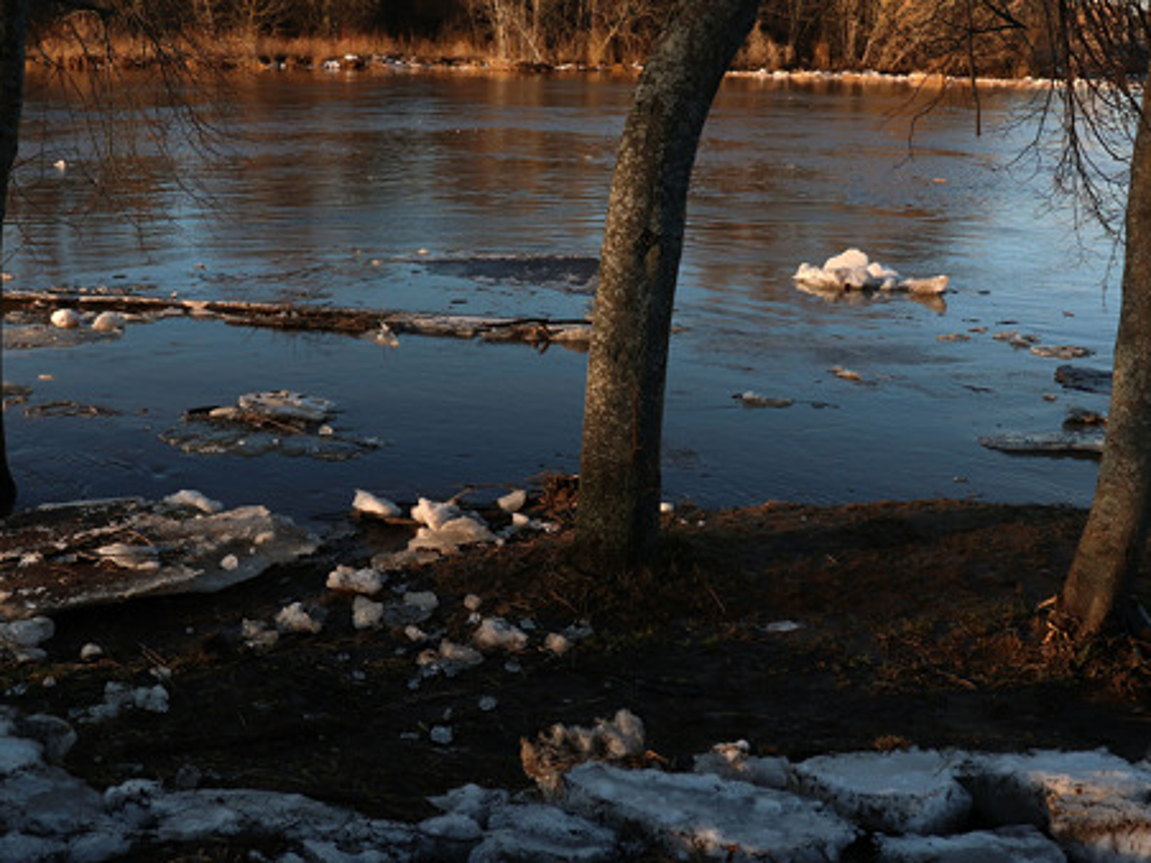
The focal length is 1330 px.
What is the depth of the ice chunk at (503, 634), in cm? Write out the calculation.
Opposite edges: (472, 634), (527, 637)
Actual size ~ 24.4 cm
Size in the image = sqrt((527 - 472)**2 + (637 - 634)**2) = 55 px
Depth = focal length * actual size / size in the image = 1330 * 24.4 / 55 = 590.0 cm
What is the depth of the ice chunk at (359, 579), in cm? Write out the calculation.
Opposite edges: (326, 579), (384, 584)
Actual size ~ 29.3 cm
Size in the image = sqrt((384 - 326)**2 + (584 - 579)**2) = 58 px
Depth = focal length * actual size / size in the image = 1330 * 29.3 / 58 = 671.9 cm
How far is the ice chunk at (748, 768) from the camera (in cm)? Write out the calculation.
Opposite edges: (694, 758), (792, 780)
Actual size ~ 33.7 cm
Size in the image = sqrt((792 - 694)**2 + (780 - 758)**2) = 100 px
Depth = focal length * actual size / size in the image = 1330 * 33.7 / 100 = 448.2 cm
